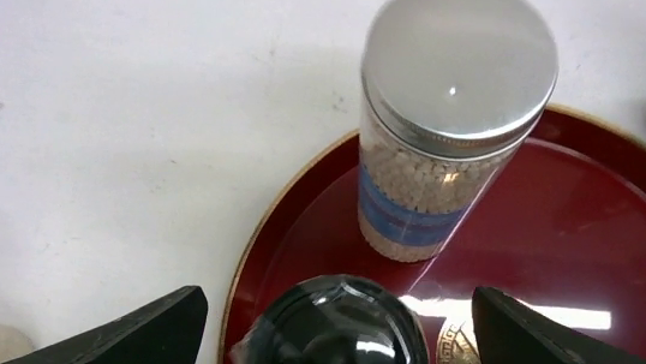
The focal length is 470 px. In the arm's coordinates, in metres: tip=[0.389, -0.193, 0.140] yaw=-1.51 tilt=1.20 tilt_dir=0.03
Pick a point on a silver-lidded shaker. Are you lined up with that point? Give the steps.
Silver-lidded shaker: pixel (456, 107)
Going straight down, the gripper lands at: (335, 302)
Offset right in the picture ≈ 0.034 m
Offset up in the picture ≈ 0.049 m
Picture right, in the arm's axes = (cos(yaw), sin(yaw)) = (cos(-1.51), sin(-1.51)) = (0.061, -0.998)
Picture up, in the arm's axes = (-sin(yaw), cos(yaw)) = (0.998, 0.061)
Move = offset right × picture right + offset up × picture up = 0.034 × (0.061, -0.998) + 0.049 × (0.998, 0.061) = (0.051, -0.031) m
New position = tip + move = (0.389, -0.193) + (0.051, -0.031) = (0.440, -0.224) m
Length of the move = √(0.051² + (-0.031)²) = 0.060 m
Lined up (within 0.02 m)? 0.060 ≥ 0.02, so no
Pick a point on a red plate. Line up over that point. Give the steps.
Red plate: pixel (600, 251)
Going straight down, the gripper lands at: (335, 302)
Offset right in the picture ≈ 0.161 m
Offset up in the picture ≈ 0.051 m
Picture right, in the arm's axes = (cos(yaw), sin(yaw)) = (cos(-1.51), sin(-1.51)) = (0.061, -0.998)
Picture up, in the arm's axes = (-sin(yaw), cos(yaw)) = (0.998, 0.061)
Move = offset right × picture right + offset up × picture up = 0.161 × (0.061, -0.998) + 0.051 × (0.998, 0.061) = (0.061, -0.158) m
New position = tip + move = (0.389, -0.193) + (0.061, -0.158) = (0.450, -0.351) m
Length of the move = √(0.061² + (-0.158)²) = 0.169 m
Lined up before moving (within 0.02 m)? 0.169 ≥ 0.02, so no
